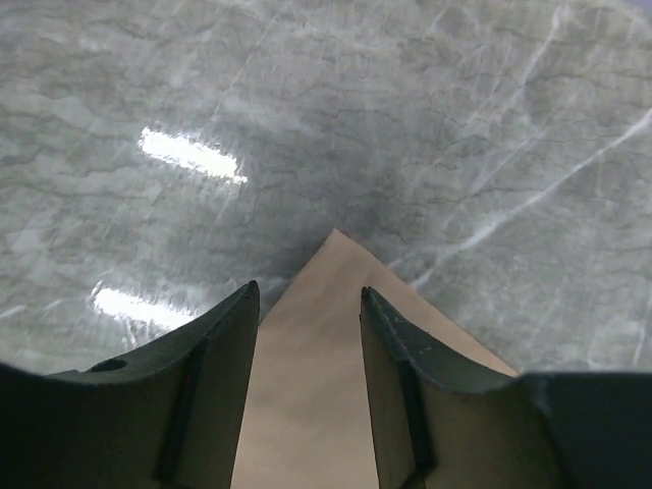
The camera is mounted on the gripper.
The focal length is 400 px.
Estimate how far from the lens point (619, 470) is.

29 mm

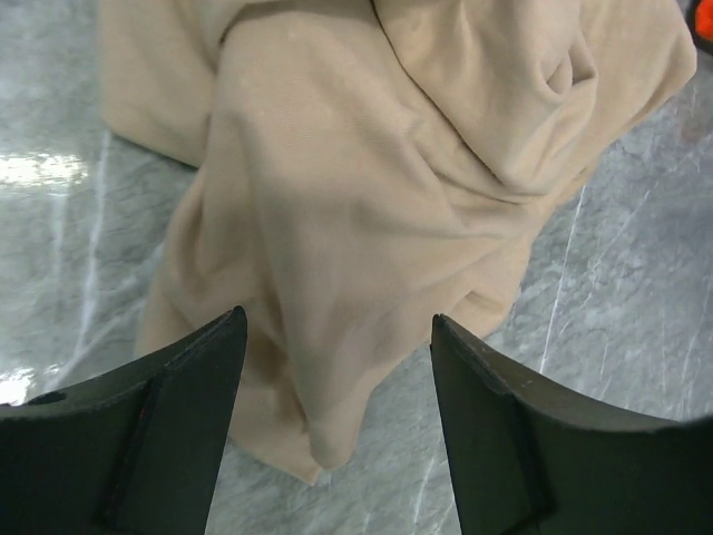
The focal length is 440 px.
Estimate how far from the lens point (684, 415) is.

424 mm

